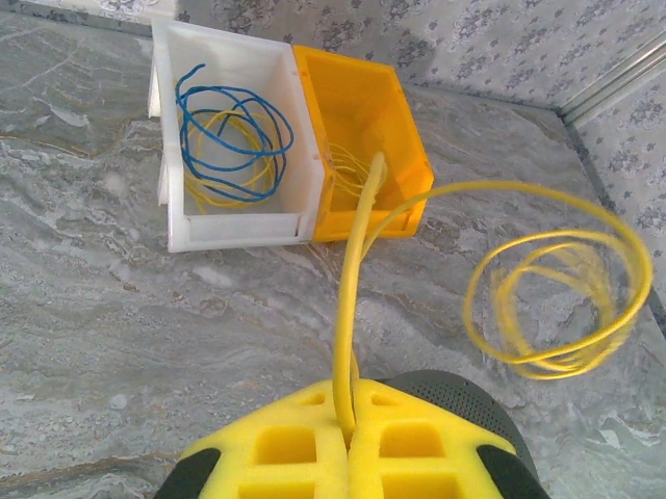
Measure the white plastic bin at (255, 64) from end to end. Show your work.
Actual span ≈ 18.6 cm
Endpoints: (229, 33), (242, 247)
Span in the image = sqrt((242 - 229)^2 + (247 - 33)^2) = 214 px
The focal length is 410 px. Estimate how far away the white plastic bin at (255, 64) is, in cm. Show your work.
Distance from the camera = focal length * actual span / span in the image = 410 * 18.6 / 214 = 35.6 cm
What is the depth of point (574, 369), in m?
0.51
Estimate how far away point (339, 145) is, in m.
0.46
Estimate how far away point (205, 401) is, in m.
0.31
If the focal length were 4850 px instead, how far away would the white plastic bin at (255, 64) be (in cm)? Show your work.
Distance from the camera = focal length * actual span / span in the image = 4850 * 18.6 / 214 = 421.5 cm
